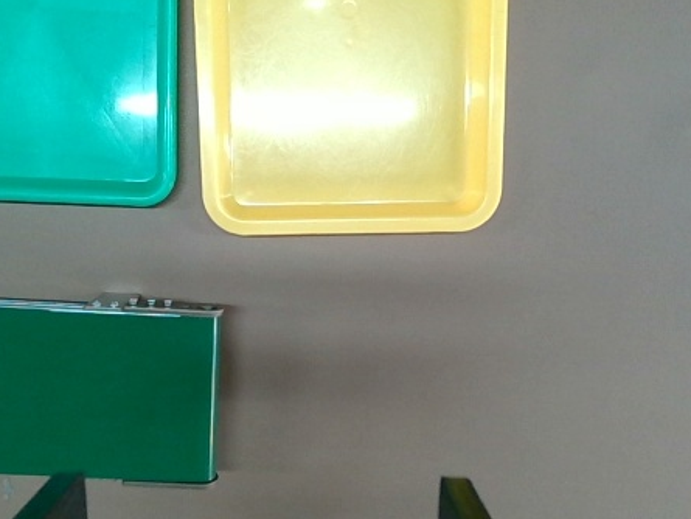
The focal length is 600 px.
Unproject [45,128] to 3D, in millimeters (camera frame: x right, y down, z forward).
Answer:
(-272, -119, 529)

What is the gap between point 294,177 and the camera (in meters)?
0.553

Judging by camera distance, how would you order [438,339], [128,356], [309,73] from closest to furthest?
[128,356] → [309,73] → [438,339]

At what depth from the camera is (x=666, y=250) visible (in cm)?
59.2

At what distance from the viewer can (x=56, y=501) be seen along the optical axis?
0.128 meters

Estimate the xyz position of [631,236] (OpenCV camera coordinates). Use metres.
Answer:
(0.271, -0.021, 0.587)

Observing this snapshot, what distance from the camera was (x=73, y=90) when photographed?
527mm

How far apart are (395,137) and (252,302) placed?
0.664ft

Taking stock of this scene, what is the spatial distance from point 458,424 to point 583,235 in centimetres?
21.9

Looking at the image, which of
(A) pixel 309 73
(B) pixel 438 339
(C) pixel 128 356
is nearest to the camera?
(C) pixel 128 356

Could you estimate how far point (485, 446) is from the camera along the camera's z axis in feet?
1.983

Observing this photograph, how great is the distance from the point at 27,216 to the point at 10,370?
5.67 inches

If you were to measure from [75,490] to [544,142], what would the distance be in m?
0.522

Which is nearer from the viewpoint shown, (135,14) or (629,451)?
(135,14)

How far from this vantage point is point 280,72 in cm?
53.9

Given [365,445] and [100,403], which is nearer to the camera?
[100,403]

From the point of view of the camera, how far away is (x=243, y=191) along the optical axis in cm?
55.0

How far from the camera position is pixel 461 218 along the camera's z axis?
547mm

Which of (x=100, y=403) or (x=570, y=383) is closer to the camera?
(x=100, y=403)

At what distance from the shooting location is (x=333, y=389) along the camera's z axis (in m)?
0.584

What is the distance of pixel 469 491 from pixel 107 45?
515 millimetres

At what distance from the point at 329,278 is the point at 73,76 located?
29.5 cm

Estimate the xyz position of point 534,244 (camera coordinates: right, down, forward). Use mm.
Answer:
(179, -14, 581)
